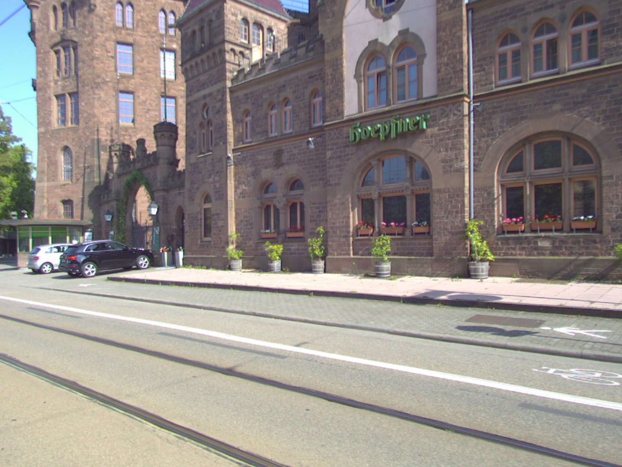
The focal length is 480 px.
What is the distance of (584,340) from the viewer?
7565 mm

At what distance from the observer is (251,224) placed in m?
20.3

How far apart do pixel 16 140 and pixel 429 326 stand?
68295mm

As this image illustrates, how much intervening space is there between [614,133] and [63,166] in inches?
1322

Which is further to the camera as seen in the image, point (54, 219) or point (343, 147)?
point (54, 219)

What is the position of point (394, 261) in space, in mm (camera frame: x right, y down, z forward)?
(2670, 876, 15574)

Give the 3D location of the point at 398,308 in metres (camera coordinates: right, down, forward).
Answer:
(1.98, 1.66, 11.04)

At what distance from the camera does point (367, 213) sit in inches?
659

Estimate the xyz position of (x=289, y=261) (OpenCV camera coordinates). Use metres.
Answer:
(-0.87, 1.06, 18.92)

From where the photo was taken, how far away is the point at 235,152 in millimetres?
20960

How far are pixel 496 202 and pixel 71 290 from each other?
597 inches

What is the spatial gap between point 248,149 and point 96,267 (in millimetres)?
9267

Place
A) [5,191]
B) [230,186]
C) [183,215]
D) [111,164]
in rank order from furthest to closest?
[5,191], [111,164], [183,215], [230,186]

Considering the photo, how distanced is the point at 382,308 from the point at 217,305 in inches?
170

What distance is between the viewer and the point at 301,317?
33.8 ft

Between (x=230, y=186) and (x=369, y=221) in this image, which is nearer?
(x=369, y=221)

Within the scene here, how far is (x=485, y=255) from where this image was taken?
1419 cm

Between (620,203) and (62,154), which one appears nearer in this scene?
(620,203)

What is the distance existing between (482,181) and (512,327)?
21.7ft

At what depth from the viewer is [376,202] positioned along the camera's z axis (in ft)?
62.2

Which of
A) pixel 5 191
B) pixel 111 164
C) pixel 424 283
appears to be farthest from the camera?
pixel 5 191

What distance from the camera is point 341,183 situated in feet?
55.5

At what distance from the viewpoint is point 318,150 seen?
1812 cm
